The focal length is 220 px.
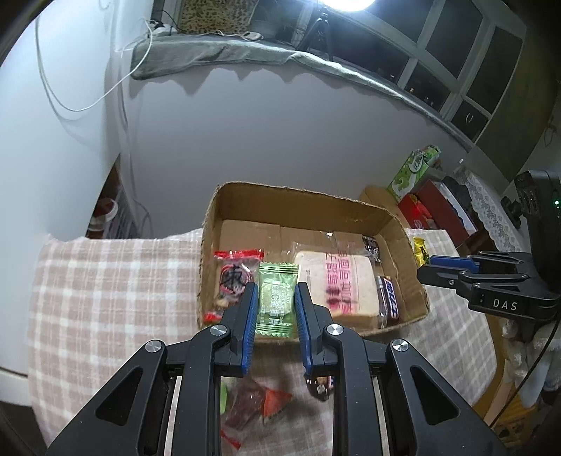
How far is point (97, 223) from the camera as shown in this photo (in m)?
0.47

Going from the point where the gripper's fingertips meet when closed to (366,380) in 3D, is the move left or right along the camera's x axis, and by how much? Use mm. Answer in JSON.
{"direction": "right", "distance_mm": 28}

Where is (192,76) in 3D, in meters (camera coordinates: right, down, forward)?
(-0.210, -0.390, 0.405)

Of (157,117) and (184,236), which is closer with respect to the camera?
(184,236)

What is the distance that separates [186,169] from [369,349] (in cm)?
70.1

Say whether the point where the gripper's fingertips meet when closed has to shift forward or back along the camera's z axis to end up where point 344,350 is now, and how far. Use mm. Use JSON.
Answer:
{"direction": "back", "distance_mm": 63}

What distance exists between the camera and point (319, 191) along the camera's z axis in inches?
34.02

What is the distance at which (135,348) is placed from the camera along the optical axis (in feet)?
0.53

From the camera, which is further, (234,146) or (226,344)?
(234,146)

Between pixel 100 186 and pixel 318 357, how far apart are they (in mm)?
588

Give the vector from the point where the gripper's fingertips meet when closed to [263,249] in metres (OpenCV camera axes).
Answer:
(-0.015, -0.016, 0.112)

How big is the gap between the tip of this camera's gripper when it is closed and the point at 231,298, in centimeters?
7.9

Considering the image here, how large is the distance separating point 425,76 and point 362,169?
1336 mm

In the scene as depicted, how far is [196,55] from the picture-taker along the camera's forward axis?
354 millimetres

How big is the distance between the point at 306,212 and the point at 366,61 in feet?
4.76

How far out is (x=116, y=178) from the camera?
54.7cm

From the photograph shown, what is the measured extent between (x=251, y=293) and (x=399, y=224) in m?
0.26

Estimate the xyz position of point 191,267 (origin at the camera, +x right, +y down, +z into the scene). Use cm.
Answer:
(-9.7, 4.0, 23.3)

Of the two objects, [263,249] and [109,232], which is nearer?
[263,249]

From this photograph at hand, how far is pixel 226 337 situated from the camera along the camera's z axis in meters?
0.07

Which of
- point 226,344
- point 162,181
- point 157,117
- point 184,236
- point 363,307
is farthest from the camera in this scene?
point 162,181

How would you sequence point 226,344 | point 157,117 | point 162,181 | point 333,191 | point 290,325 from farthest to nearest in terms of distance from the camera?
point 333,191, point 162,181, point 157,117, point 290,325, point 226,344

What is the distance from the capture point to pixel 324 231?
1.022 ft

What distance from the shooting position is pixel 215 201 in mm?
229

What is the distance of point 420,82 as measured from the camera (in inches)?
44.03

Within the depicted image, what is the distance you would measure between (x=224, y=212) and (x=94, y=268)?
18.6 cm

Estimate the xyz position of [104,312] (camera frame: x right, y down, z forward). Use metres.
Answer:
(-0.189, 0.088, 0.169)
